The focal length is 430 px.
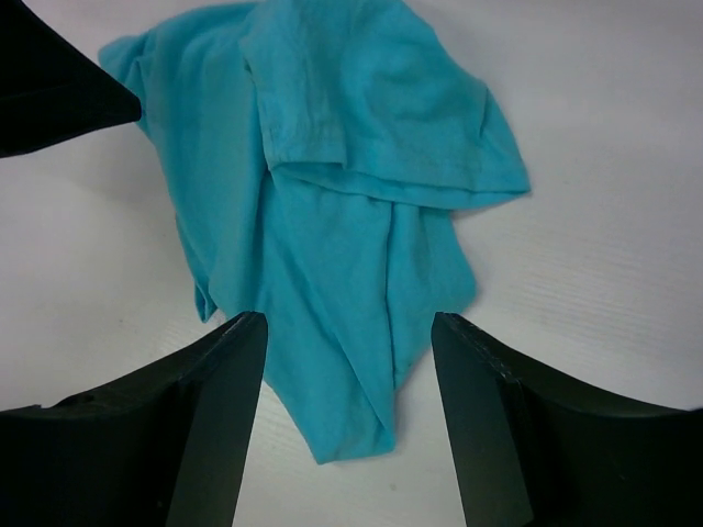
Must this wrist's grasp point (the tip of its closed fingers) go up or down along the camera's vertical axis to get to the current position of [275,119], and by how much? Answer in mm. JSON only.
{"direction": "up", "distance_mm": 94}

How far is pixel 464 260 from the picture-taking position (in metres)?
0.258

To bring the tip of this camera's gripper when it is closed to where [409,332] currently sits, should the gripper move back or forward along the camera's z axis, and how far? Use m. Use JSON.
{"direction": "forward", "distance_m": 0.106}

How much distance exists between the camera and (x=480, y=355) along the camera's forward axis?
99 millimetres

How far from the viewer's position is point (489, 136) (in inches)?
10.05

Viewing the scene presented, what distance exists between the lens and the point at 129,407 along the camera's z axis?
0.218ft

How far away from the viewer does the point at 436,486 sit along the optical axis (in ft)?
0.875

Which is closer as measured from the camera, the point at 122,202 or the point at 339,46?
the point at 339,46

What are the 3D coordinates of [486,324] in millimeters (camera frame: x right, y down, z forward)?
(84, 38, 262)

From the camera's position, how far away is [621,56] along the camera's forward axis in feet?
0.815

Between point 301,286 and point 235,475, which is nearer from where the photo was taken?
point 235,475

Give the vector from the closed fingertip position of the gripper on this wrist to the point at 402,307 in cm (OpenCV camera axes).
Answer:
(3.2, 0.6, 10.5)

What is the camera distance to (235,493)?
4.51 inches

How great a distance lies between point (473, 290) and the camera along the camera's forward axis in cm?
25.7

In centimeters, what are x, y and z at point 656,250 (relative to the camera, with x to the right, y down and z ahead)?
(17.5, -0.6, 24.2)

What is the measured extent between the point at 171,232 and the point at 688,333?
331 mm

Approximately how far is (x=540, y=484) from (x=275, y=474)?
0.261m

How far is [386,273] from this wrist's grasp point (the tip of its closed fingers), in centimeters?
10.8

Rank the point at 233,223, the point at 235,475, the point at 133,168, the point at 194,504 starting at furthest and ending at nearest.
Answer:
the point at 133,168
the point at 233,223
the point at 235,475
the point at 194,504

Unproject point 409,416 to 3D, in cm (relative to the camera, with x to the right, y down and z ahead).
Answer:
(3.9, 9.7, 27.1)

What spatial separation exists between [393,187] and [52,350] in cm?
29.3

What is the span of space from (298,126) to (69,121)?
112mm

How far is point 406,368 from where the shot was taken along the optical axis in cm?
26.1

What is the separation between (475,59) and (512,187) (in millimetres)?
84

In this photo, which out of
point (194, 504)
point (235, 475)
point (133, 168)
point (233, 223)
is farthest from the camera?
point (133, 168)

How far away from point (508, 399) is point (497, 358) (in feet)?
0.056
